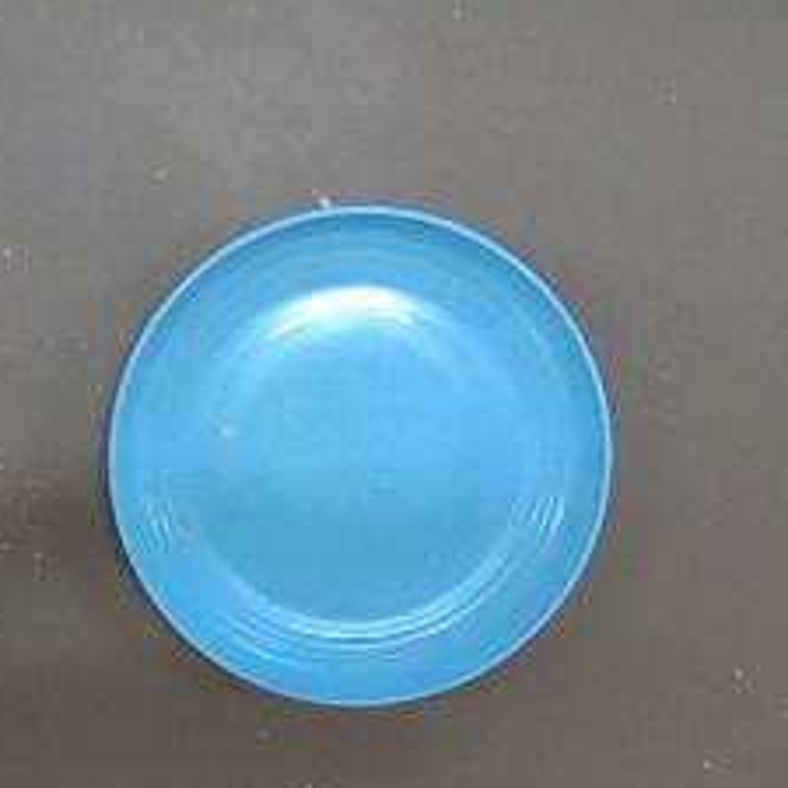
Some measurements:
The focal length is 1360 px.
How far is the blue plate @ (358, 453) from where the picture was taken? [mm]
550 mm
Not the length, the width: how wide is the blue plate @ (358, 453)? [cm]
19.9 cm
